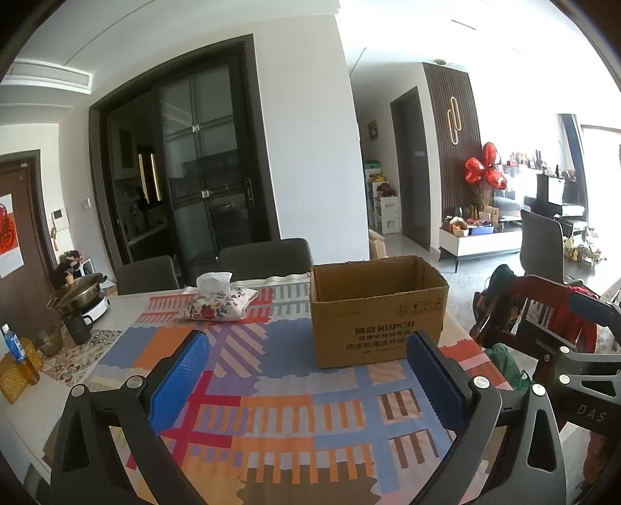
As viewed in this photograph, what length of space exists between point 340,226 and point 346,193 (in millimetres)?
225

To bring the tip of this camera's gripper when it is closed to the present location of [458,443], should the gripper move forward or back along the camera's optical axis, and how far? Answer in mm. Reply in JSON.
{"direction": "back", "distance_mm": 90}

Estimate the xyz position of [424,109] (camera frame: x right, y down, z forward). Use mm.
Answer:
(1328, -1767, 2067)

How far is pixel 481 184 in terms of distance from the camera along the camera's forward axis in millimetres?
2035

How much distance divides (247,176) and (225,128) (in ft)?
1.29

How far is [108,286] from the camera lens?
4.842 ft

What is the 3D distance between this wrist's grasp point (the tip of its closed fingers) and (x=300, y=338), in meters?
0.40

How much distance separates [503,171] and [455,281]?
1.62 meters

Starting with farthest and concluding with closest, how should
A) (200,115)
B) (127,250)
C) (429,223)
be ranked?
(429,223) > (127,250) > (200,115)

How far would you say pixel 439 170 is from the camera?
2.17m

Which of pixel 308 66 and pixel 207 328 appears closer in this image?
pixel 207 328

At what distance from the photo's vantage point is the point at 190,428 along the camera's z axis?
0.29 metres

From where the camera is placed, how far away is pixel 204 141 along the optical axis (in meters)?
1.41

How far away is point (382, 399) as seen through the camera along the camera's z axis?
0.33 m

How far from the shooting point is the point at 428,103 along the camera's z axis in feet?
6.31

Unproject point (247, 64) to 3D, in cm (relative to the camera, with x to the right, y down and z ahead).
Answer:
(-40.5, -134.1, 114.7)

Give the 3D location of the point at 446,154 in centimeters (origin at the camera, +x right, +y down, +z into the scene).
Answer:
(149.6, -118.2, 206.1)

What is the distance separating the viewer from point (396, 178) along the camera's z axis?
134.89 inches

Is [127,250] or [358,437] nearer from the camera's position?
[358,437]

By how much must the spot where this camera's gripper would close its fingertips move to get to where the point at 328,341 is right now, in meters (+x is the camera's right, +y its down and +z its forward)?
(0.036, 0.095, 0.254)

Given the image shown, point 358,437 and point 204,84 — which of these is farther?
point 204,84

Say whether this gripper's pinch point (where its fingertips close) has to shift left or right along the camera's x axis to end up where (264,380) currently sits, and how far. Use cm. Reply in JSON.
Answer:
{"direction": "left", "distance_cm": 8.1}

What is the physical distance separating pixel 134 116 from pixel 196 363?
3.49 metres

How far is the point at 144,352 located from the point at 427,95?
303.3cm

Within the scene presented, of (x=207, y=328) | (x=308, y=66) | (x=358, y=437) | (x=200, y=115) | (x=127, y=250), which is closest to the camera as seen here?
(x=358, y=437)

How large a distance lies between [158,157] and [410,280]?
5.987 ft

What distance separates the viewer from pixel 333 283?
49.9 centimetres
